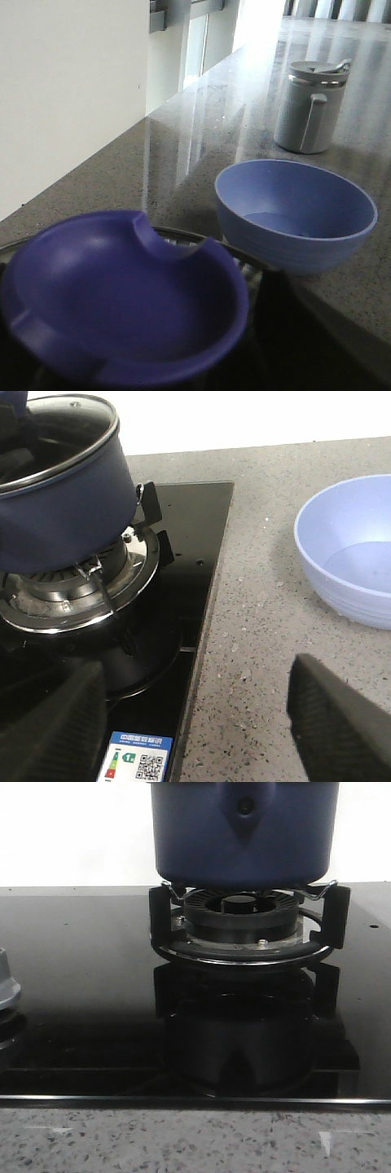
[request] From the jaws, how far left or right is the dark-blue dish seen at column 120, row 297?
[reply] left: 0.004 m
